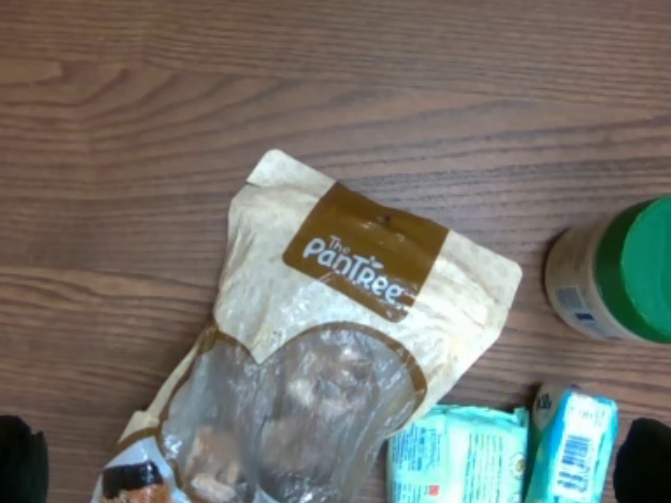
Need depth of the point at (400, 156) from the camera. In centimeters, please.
33.5
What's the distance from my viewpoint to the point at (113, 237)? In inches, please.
12.7
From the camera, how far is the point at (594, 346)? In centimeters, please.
32.7
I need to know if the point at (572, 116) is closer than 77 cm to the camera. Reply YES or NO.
YES
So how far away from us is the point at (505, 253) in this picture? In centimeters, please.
33.1
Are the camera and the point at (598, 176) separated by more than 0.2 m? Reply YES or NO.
YES
